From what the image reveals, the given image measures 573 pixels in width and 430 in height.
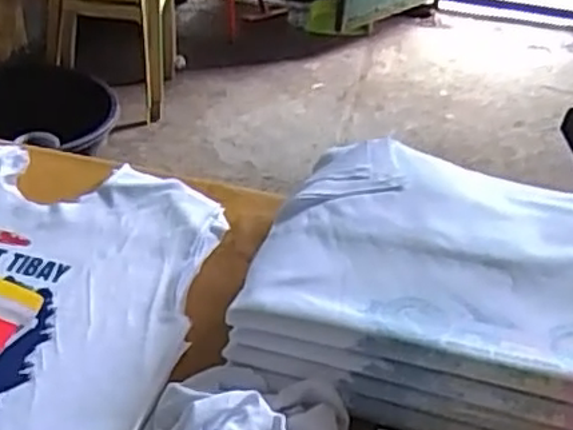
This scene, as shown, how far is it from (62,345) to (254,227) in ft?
1.008

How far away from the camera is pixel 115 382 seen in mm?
794

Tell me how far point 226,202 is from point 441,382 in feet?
1.358

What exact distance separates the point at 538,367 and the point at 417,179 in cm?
29.5

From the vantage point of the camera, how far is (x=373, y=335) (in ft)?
2.533

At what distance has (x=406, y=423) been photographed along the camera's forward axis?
30.52 inches

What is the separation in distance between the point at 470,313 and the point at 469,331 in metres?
0.027

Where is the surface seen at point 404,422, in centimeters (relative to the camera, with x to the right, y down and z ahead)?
(11.2, 20.4, 77.5)

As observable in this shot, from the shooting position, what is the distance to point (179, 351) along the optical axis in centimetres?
83.2

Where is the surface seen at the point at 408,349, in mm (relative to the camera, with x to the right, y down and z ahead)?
(113, 130, 768)

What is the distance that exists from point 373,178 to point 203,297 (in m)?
0.243

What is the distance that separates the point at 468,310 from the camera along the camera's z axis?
0.821m

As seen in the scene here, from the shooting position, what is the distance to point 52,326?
2.798ft

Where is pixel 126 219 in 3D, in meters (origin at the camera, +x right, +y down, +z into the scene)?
(-0.207, 0.007, 0.996)

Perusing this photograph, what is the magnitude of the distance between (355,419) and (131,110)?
7.352 ft

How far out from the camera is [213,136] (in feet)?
9.351

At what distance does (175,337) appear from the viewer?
852 mm

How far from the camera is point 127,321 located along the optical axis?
2.871 ft
